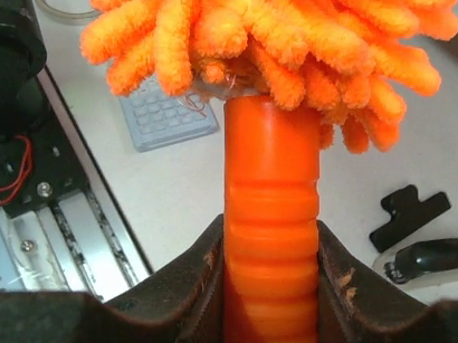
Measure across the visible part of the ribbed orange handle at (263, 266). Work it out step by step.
Real span ≈ 2.2 cm
Edge pixels: (226, 266), (316, 267)
Span in pixels = √((316 - 226)² + (267 - 266)²) = 90 px
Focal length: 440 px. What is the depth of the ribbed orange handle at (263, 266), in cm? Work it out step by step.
Distance = focal length · real span / span in pixels = 440 · 2.2 / 90 = 10.8 cm
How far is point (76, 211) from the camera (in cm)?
38.6
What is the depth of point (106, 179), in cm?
40.5
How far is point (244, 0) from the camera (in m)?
0.090
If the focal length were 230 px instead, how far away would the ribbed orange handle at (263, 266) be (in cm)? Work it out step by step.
Distance = focal length · real span / span in pixels = 230 · 2.2 / 90 = 5.6 cm
